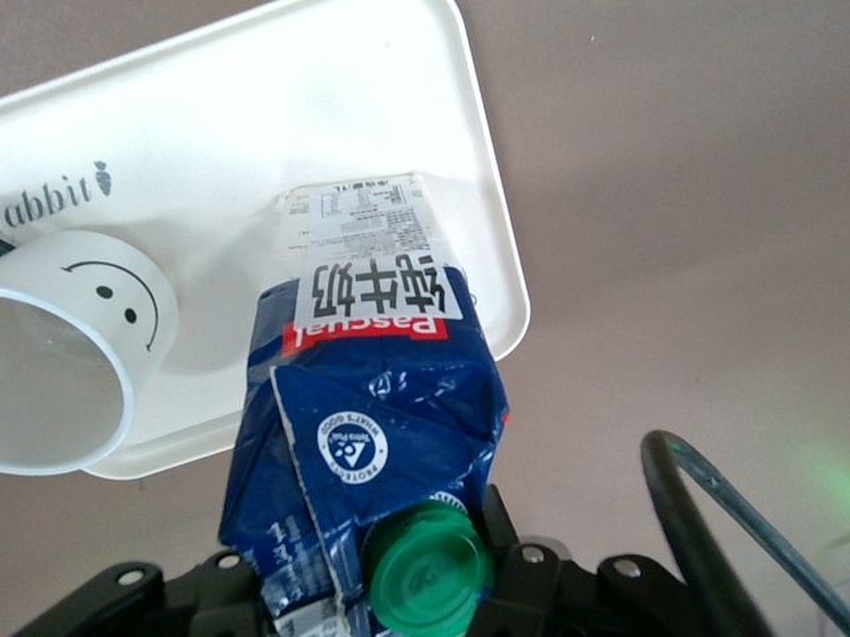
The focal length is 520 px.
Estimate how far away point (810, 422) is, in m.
0.407
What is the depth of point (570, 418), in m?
0.374
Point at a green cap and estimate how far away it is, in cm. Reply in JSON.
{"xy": [426, 558], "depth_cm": 11.8}
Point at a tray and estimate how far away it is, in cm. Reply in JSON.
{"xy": [173, 146], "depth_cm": 25.3}
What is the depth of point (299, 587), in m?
0.114
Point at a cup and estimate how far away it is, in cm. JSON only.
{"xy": [86, 304], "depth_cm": 21.0}
